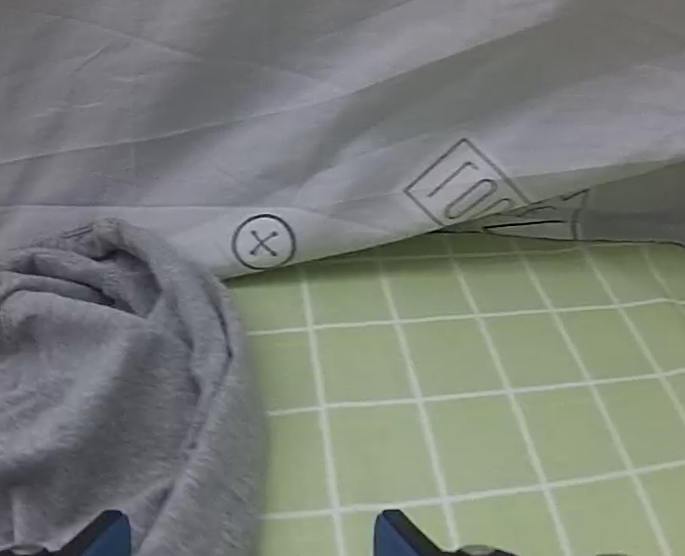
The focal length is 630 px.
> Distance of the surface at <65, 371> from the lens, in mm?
224mm
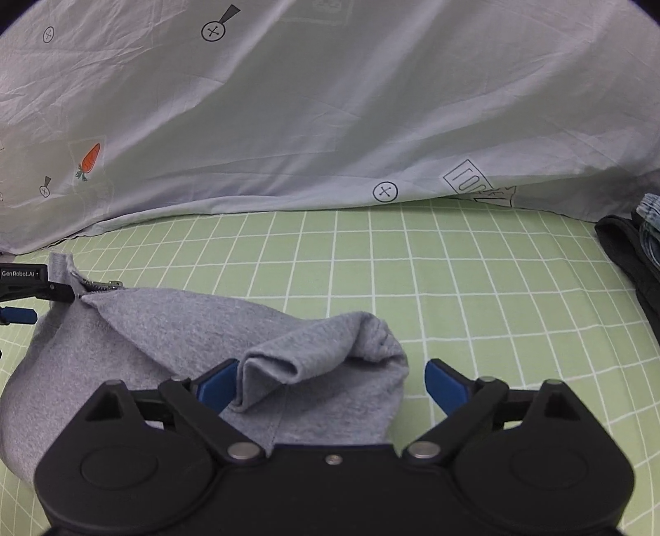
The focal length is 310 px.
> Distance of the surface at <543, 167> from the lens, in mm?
270mm
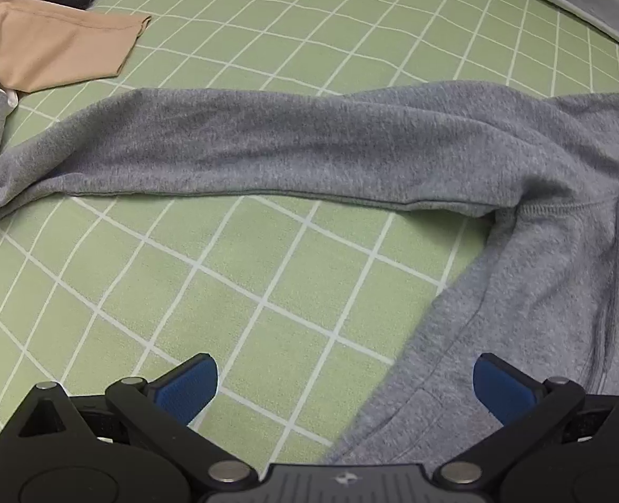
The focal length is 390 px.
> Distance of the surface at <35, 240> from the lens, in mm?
203mm
